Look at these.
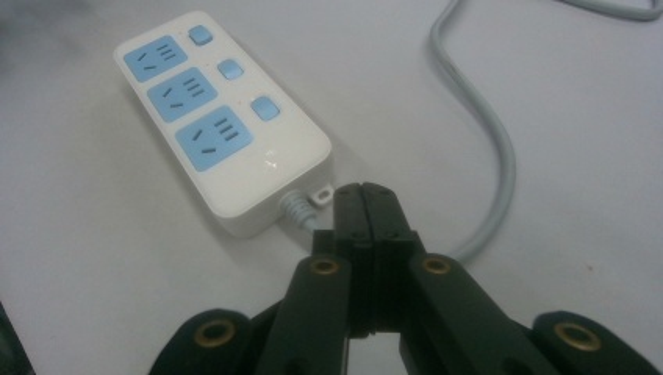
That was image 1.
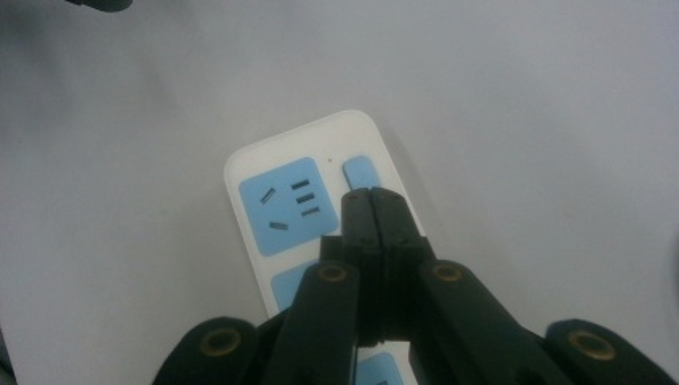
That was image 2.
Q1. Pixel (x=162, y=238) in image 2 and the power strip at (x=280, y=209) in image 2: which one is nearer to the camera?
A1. The power strip at (x=280, y=209) in image 2

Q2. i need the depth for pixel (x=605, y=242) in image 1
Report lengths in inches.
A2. 6.9 in

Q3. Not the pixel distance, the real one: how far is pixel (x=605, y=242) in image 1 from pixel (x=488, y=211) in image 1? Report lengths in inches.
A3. 2.3 in

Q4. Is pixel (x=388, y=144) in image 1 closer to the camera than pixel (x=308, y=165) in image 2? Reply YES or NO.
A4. NO

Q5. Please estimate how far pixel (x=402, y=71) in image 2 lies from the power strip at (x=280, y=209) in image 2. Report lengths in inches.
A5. 4.2 in

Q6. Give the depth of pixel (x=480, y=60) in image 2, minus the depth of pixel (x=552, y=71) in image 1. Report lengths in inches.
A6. -1.7 in

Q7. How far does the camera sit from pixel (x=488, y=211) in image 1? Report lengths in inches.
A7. 7.4 in

